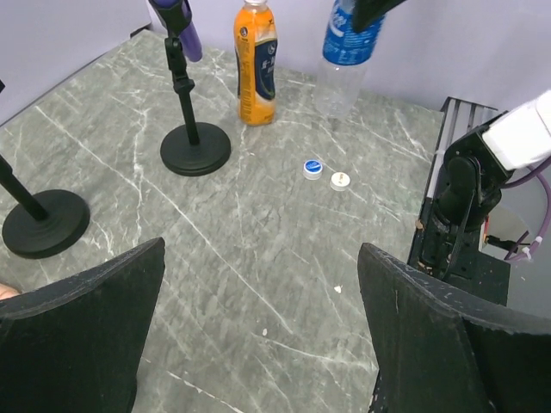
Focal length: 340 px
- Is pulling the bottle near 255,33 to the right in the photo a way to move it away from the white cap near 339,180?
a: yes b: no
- b: no
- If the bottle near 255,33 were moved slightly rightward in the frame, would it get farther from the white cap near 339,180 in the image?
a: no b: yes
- a: no
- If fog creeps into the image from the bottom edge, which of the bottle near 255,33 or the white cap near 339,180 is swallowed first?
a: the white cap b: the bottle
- a: the white cap
